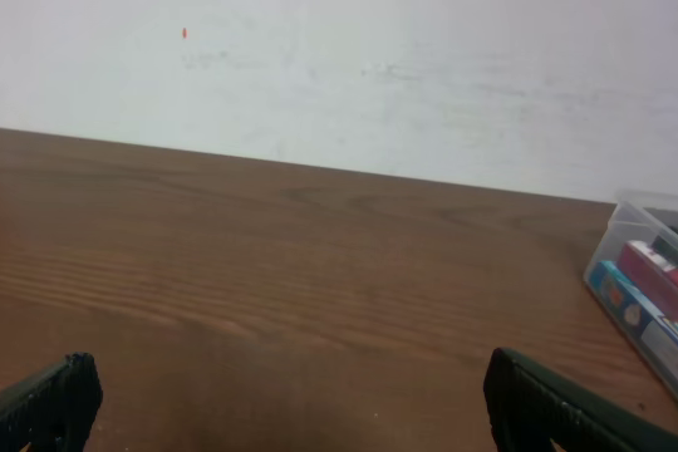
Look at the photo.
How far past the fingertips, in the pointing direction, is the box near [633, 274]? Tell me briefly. The box near [633, 274] is 0.243 meters ahead.
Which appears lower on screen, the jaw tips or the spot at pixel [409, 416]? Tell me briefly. The spot at pixel [409, 416] is lower in the picture.
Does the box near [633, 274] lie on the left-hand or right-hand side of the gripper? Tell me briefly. Looks like right.
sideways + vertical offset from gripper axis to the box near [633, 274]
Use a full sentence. Move the gripper 0.321 meters to the right and 0.129 meters down.
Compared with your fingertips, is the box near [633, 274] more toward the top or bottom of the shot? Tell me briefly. The box near [633, 274] is nearer the top of the shot than the fingertips.
